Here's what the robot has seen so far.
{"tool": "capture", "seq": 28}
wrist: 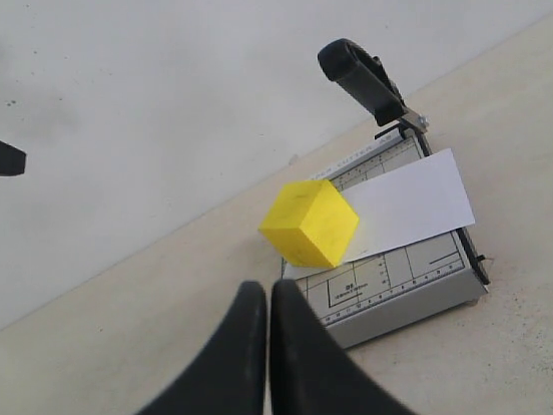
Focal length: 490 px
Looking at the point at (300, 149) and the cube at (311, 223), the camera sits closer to the cube at (311, 223).
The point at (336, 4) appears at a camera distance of 60cm.
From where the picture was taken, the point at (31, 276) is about 93cm away.
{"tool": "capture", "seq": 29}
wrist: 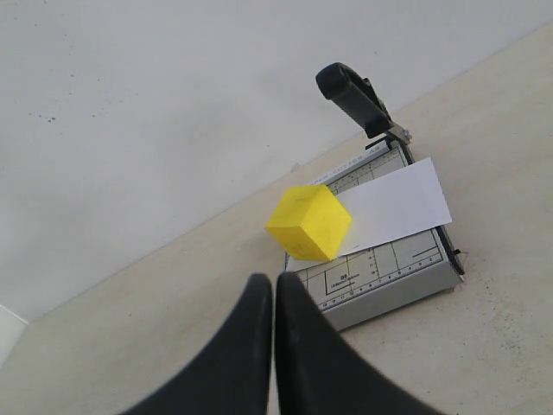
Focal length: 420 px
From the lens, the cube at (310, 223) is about 44cm away.
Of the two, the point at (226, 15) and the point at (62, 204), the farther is the point at (62, 204).
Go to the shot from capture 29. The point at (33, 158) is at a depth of 76cm.
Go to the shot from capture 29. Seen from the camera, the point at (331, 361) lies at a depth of 7cm.
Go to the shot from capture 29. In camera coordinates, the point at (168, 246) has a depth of 87cm.
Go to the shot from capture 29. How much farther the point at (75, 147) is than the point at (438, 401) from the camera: 41cm.
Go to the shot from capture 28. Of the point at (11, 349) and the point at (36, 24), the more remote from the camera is the point at (11, 349).
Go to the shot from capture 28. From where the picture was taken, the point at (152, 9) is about 61cm away.
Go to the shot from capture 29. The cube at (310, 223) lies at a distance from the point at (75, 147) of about 50cm.
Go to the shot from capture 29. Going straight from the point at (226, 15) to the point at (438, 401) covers 53cm.
